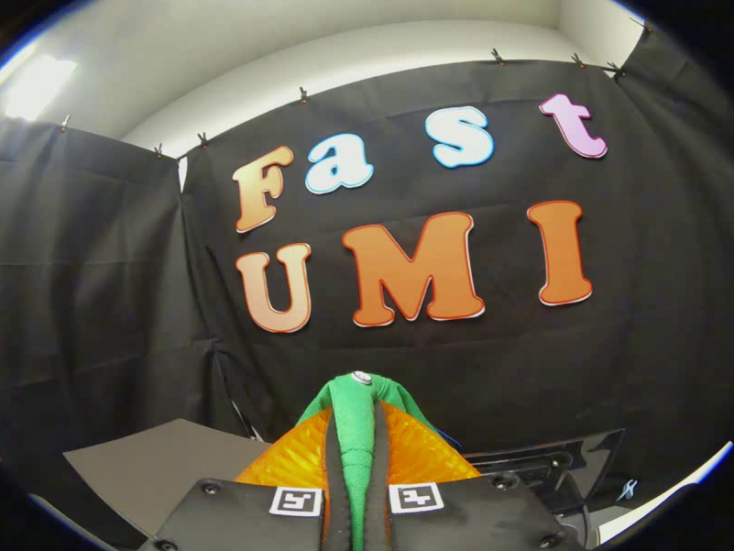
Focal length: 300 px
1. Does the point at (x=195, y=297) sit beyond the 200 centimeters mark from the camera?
No.
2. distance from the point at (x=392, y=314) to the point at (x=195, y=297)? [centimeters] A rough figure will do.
82 centimeters
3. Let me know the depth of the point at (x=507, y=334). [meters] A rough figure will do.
0.74 meters or so.
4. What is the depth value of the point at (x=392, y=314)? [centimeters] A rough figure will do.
Roughly 85 centimeters.
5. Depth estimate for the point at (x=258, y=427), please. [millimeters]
Estimated at 1060 millimeters.
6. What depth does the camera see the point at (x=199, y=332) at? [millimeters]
Maybe 1056 millimeters.
